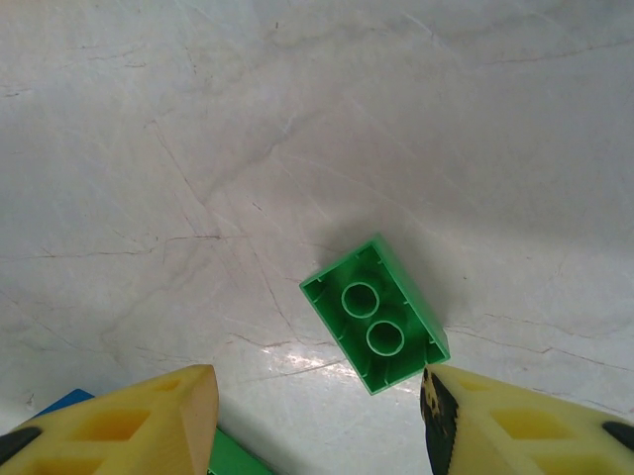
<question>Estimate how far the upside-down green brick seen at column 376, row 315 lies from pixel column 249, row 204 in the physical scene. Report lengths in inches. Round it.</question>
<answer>3 in</answer>
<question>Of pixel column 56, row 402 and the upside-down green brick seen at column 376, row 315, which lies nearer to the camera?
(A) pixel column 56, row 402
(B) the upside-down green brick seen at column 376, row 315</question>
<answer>B</answer>
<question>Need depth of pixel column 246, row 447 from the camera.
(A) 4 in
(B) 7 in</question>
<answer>B</answer>
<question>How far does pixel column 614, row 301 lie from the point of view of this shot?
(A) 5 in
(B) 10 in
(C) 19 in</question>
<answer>A</answer>
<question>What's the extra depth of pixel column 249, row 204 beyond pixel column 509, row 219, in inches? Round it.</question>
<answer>1 in</answer>
